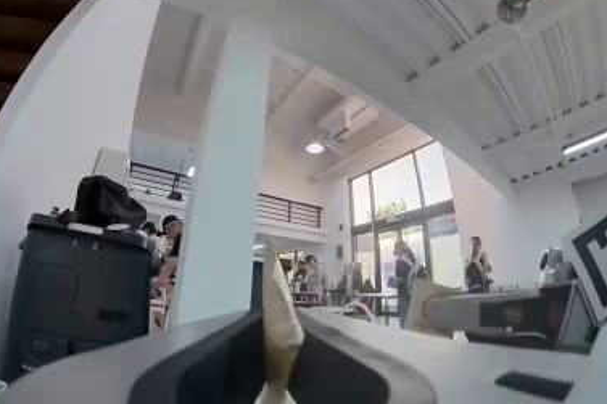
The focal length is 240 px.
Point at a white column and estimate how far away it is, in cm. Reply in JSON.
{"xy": [216, 256], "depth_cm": 68.2}
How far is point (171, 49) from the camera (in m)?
4.62
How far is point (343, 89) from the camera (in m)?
5.43
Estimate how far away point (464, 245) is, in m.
4.33
